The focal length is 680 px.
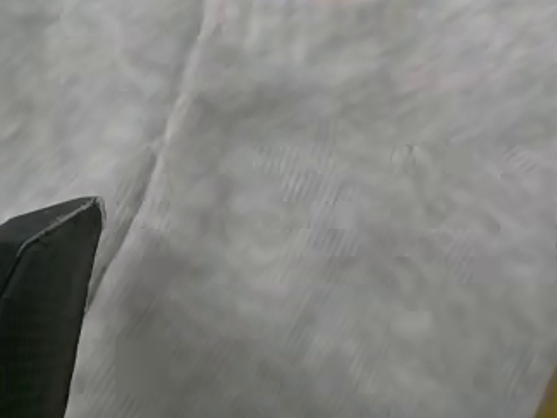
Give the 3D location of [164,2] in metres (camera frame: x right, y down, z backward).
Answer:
(-0.024, -0.043, -0.136)

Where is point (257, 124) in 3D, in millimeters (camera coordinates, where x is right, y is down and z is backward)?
(-4, -16, -129)

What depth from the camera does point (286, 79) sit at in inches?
5.14

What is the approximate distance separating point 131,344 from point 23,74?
2.37 inches

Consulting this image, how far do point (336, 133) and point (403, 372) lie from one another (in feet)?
0.156

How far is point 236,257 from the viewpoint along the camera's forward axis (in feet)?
0.380

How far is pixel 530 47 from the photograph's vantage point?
0.137 meters

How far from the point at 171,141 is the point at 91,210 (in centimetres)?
3.2

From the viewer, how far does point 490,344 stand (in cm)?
11.0

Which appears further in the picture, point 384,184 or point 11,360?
point 384,184

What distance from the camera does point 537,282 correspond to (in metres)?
0.111

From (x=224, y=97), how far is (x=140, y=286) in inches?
1.53

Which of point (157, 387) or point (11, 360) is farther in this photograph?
point (157, 387)

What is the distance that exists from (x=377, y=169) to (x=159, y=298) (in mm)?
48

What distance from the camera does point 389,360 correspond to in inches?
4.29

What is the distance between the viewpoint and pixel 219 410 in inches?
4.20

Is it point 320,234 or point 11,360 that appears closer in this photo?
point 11,360

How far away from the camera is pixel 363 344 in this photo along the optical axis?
11.0 cm

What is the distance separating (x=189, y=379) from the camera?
0.108 metres

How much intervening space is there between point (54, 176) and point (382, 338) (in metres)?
0.066

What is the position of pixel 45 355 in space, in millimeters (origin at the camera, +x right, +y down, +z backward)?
(-27, 17, -81)
